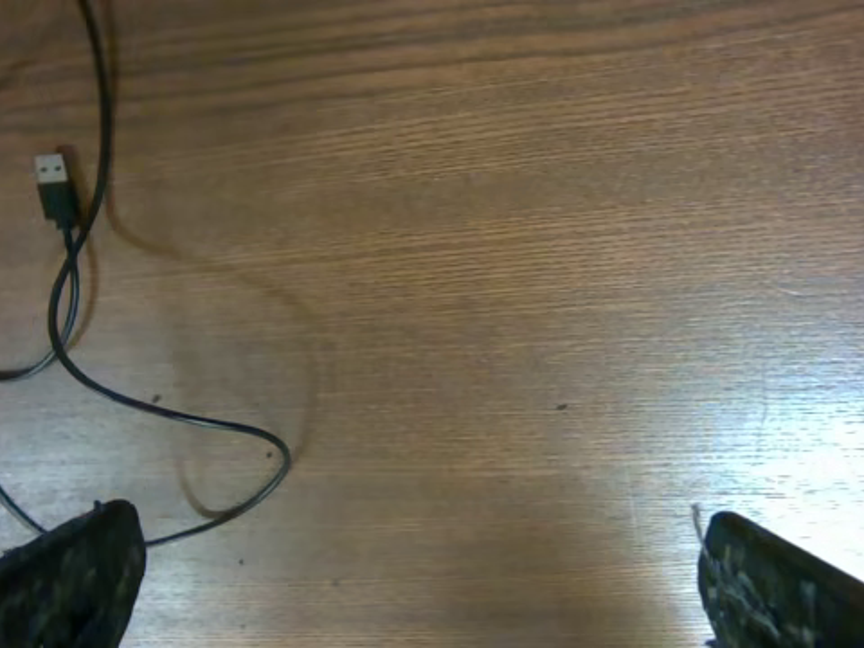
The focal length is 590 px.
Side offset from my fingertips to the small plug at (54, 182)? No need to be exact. 18 cm to the left.
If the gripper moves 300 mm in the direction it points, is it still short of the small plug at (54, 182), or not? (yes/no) No
